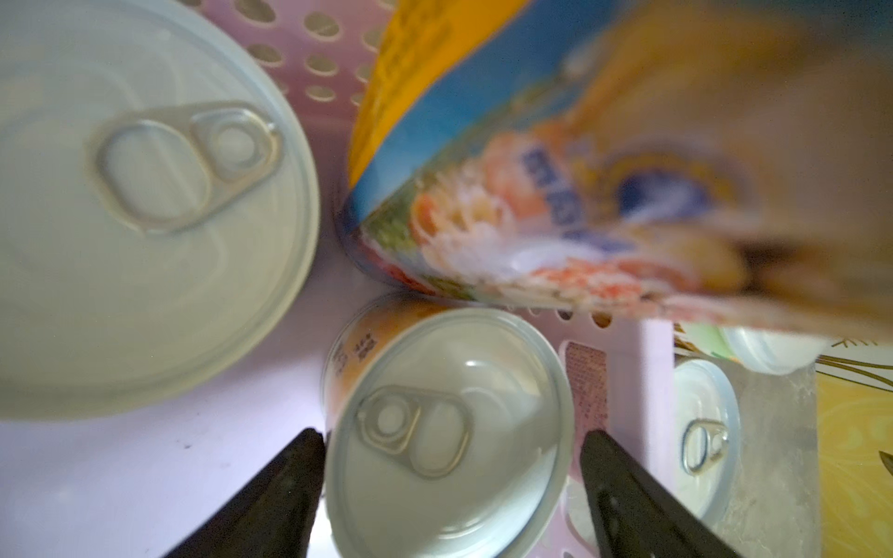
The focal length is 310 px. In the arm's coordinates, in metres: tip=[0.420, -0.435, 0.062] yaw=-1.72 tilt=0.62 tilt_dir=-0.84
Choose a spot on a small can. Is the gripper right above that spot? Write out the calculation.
Small can: pixel (449, 426)
Going straight down, the gripper lands at: (448, 446)
Gap right in the image ≈ -0.003 m
Gap up in the image ≈ 0.010 m
Image right, in the arm's axes = (cos(yaw), sin(yaw)) = (cos(-1.72), sin(-1.72)) = (-0.149, -0.989)
Image up, in the arm's axes = (-sin(yaw), cos(yaw)) = (0.989, -0.149)
Move = gap right × image right + gap up × image up = -0.003 × (-0.149, -0.989) + 0.010 × (0.989, -0.149) = (0.010, 0.001) m
Goal = tip + move = (0.420, -0.435) + (0.010, 0.001) = (0.430, -0.434) m
Distance to move = √(0.010² + 0.001²) = 0.010 m
Lined up (within 0.02 m)? 0.010 < 0.02, so yes
